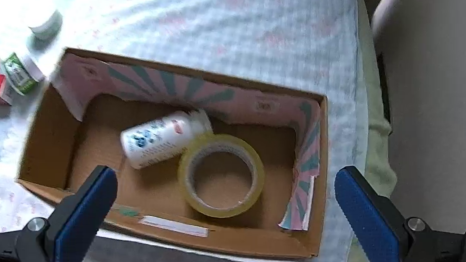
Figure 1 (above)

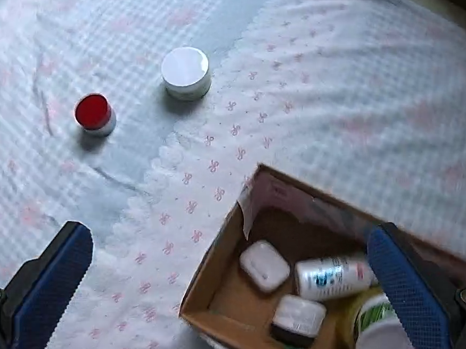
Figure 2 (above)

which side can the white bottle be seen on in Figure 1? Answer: Left.
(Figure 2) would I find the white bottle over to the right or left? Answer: Right.
